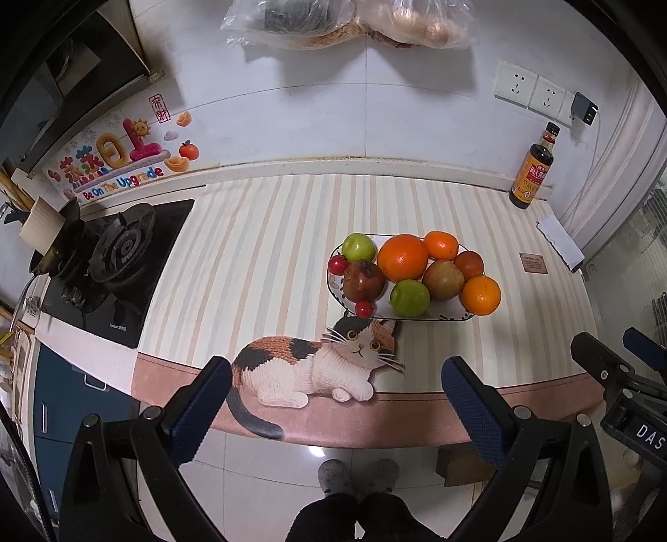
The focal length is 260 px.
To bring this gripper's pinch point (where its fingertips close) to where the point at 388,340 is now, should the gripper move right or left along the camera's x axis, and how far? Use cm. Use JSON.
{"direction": "right", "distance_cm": 8.2}

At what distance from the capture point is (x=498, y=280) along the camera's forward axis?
1.369 ft

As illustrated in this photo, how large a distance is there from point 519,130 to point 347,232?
47.3cm

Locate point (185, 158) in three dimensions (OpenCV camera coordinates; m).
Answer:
(-0.397, -0.330, 0.533)

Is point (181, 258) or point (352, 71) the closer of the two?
point (352, 71)

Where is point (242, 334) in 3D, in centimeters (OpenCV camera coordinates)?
(-15.4, 8.6, 39.8)

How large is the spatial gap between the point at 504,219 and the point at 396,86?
377 millimetres

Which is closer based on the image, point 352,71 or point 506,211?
point 352,71

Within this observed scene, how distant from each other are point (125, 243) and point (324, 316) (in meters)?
0.570

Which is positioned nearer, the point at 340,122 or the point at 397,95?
the point at 397,95

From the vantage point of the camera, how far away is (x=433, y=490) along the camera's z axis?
80.0 cm

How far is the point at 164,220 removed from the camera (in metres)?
0.547

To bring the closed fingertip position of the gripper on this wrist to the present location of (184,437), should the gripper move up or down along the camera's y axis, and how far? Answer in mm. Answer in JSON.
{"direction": "down", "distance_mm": 19}

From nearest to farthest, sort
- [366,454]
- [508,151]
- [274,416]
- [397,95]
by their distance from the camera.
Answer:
[274,416], [397,95], [508,151], [366,454]

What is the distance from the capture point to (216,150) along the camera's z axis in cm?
52.0

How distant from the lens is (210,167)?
1.866 ft

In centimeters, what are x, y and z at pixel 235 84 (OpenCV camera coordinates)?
(-20.1, -40.0, 36.8)

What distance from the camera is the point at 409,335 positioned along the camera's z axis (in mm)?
382

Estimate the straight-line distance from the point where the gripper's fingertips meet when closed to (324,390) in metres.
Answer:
0.252

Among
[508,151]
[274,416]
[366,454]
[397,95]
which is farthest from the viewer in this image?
[366,454]

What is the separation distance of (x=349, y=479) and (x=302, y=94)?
1266mm

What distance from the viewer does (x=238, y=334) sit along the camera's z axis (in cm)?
40.0

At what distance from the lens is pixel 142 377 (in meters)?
0.361

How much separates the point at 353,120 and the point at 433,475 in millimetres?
1314

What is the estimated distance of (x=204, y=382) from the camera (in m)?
0.087

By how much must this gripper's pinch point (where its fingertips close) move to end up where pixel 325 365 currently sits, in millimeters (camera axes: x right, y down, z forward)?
(-14, 87, 238)

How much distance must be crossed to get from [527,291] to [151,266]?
0.807 meters
